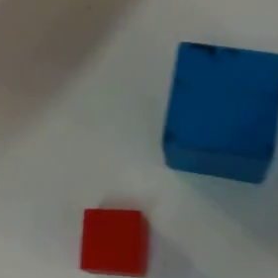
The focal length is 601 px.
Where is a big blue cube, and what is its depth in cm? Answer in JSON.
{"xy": [225, 110], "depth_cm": 27.1}
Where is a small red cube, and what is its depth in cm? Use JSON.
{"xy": [114, 240], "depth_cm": 28.4}
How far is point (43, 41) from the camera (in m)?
0.341
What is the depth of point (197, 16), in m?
0.335
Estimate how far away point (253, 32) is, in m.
0.329
